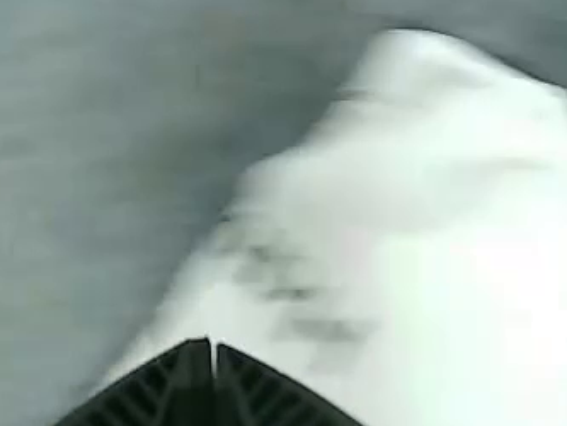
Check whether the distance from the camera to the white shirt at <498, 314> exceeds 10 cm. Yep.
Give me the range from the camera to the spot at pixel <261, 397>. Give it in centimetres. ~11.5 cm.
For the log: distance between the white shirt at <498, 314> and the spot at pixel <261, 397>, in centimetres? ~13.0 cm.
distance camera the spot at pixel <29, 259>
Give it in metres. ~0.247 m.
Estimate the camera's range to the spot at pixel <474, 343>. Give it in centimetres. ~22.7 cm.
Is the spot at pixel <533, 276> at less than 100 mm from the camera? Nope.
